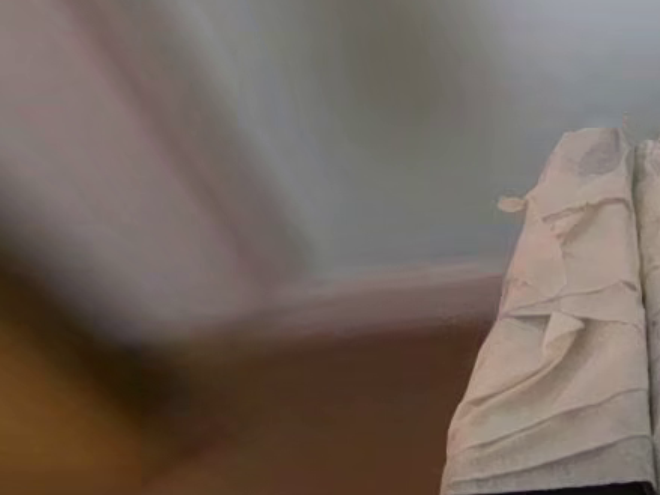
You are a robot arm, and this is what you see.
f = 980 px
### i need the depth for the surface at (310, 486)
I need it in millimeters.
858mm

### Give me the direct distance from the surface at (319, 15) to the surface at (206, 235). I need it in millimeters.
234mm

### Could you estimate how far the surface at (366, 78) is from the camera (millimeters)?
613mm

